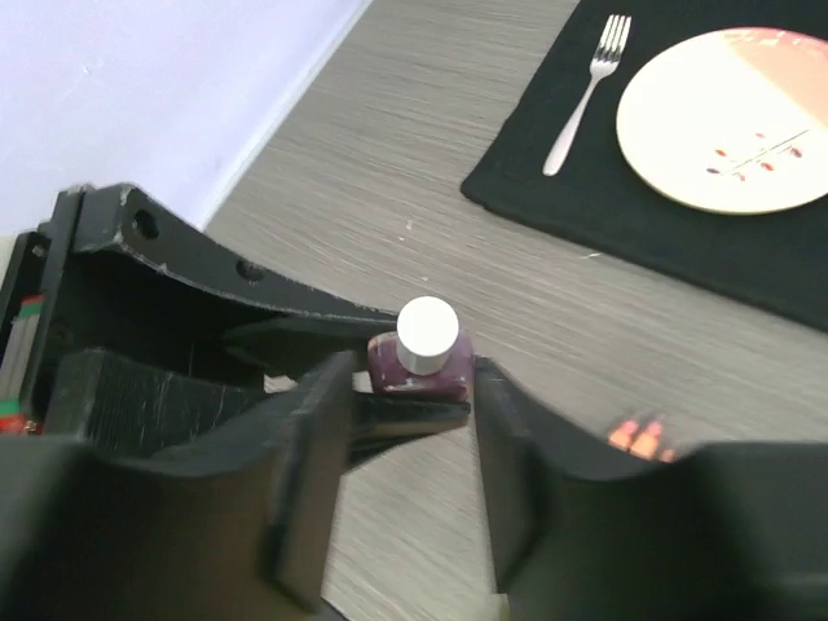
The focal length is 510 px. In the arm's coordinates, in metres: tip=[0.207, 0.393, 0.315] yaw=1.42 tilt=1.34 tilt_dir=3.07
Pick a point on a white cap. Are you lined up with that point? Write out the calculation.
White cap: pixel (427, 322)
Where the gripper would land if lowered vertically: (411, 376)
Error right in the image ≈ 0.012 m
Error up in the image ≈ 0.005 m
Image right, in the arm's axes = (cos(yaw), sin(yaw)) = (cos(1.42), sin(1.42)) = (0.150, 0.989)
Image up, in the arm's axes = (-sin(yaw), cos(yaw)) = (-0.989, 0.150)
Move = error right * image right + error up * image up = 0.012 * (0.150, 0.989) + 0.005 * (-0.989, 0.150) = (-0.003, 0.013) m
New position = tip + move = (0.207, 0.393) + (-0.003, 0.013) = (0.204, 0.406) m
Distance to move = sqrt((-0.003)^2 + 0.013^2) = 0.013 m
Lined up (within 0.02 m)? 0.013 < 0.02, so yes
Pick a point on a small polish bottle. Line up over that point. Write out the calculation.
Small polish bottle: pixel (423, 359)
Where the gripper would land if lowered vertically: (411, 376)
Error right in the image ≈ 0.009 m
Error up in the image ≈ -0.003 m
Image right, in the arm's axes = (cos(yaw), sin(yaw)) = (cos(1.42), sin(1.42)) = (0.150, 0.989)
Image up, in the arm's axes = (-sin(yaw), cos(yaw)) = (-0.989, 0.150)
Move = error right * image right + error up * image up = 0.009 * (0.150, 0.989) + (-0.003) * (-0.989, 0.150) = (0.004, 0.008) m
New position = tip + move = (0.207, 0.393) + (0.004, 0.008) = (0.211, 0.401) m
Distance to move = sqrt(0.004^2 + 0.008^2) = 0.009 m
Lined up to begin with (within 0.02 m)? 0.009 < 0.02, so yes
